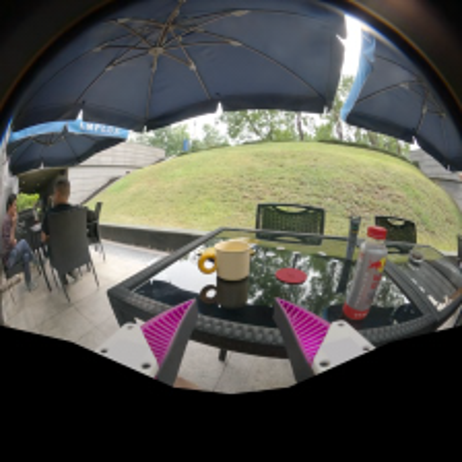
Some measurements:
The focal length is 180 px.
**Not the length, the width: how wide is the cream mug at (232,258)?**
0.12 m.

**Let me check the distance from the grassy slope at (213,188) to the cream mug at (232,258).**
3.66 m.

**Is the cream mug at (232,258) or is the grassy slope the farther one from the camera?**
The grassy slope.

